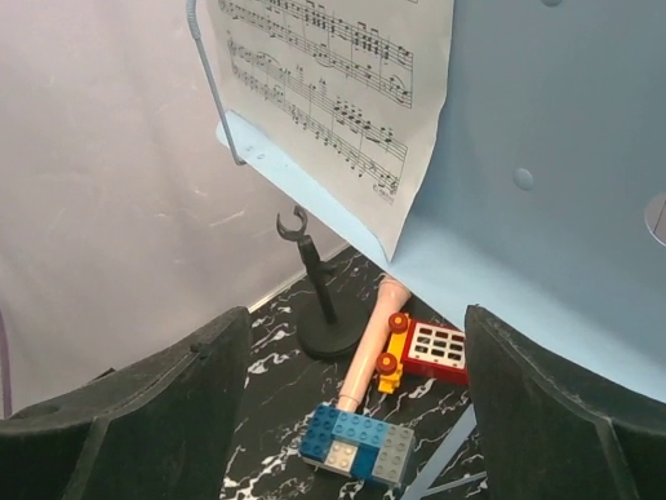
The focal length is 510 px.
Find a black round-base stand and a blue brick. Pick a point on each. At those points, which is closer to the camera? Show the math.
Black round-base stand: at (324, 340), depth ≈ 73.9 cm
Blue brick: at (355, 429), depth ≈ 61.3 cm
Depths: 61.3 < 73.9
Answer: blue brick
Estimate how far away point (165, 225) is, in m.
0.715
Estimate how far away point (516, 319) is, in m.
0.204
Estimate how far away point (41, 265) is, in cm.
63.8
